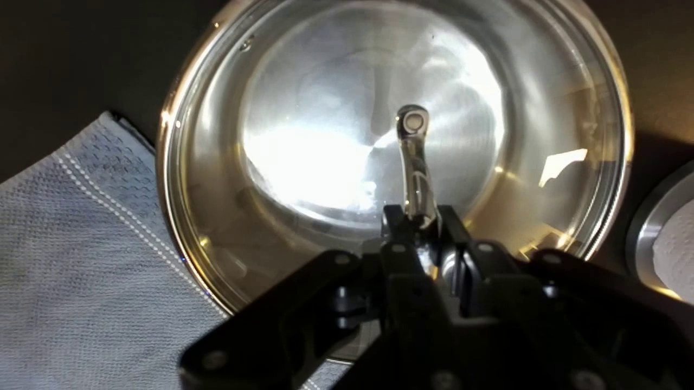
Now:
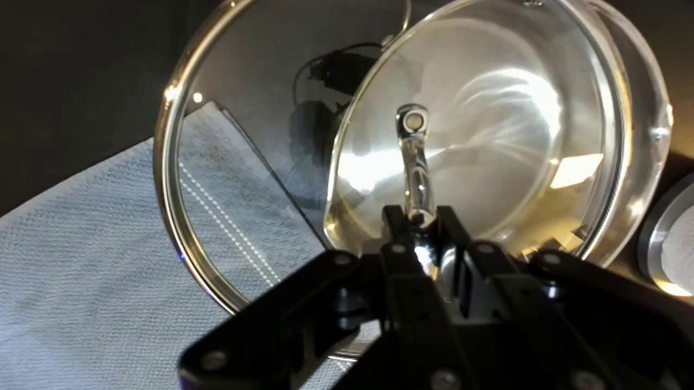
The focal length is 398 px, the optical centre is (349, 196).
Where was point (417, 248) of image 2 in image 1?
moved
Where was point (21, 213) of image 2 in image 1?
out of view
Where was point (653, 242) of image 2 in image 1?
[642, 240]
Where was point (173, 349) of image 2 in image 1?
[115, 353]
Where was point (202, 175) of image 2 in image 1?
[109, 186]
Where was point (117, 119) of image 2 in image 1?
[17, 135]
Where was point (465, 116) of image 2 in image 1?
[386, 110]
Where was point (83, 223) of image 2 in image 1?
[6, 237]
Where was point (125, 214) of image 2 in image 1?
[43, 227]
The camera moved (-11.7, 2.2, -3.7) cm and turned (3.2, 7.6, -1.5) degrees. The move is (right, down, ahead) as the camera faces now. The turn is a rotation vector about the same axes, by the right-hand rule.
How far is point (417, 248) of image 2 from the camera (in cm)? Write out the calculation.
Same point in image 1: it moved, so can't triangulate
Depth by eye ≈ 15.8 cm
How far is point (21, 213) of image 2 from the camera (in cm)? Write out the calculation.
Same point in image 1: out of view, so can't triangulate
Depth by eye ≈ 32.8 cm
